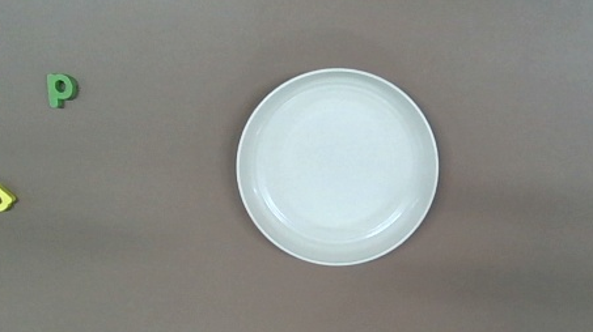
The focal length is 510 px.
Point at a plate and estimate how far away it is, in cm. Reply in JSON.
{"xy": [338, 152], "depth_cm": 51.3}
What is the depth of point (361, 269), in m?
0.555
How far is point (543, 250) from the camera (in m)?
0.549
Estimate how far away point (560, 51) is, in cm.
49.2
